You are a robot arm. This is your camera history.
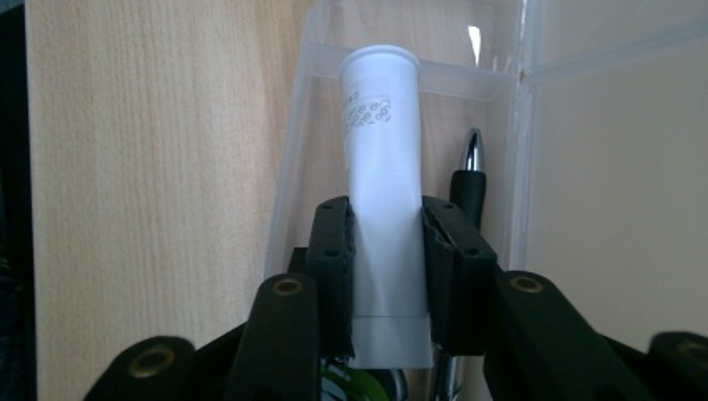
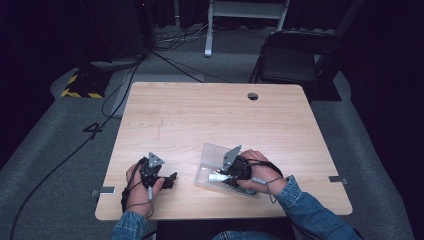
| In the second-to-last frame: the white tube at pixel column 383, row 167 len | 85 mm |
